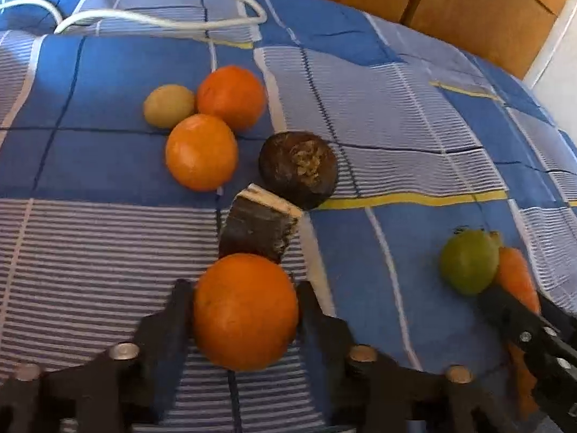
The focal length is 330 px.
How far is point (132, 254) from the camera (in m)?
0.130
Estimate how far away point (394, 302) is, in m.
0.134
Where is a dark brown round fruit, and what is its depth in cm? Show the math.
Pixel: (296, 164)
Endpoints: (262, 145), (335, 187)
Apparent size = sqrt((335 - 262)^2 + (187 - 145)^2) = 84 px
Physical size: about 4.1 cm
Depth = focal length * physical size / apparent size = 330 * 4.1 / 84 = 16.1 cm
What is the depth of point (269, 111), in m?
0.201
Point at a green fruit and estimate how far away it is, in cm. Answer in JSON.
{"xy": [469, 255], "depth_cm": 13.0}
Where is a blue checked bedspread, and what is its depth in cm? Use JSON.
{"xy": [81, 231], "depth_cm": 13.1}
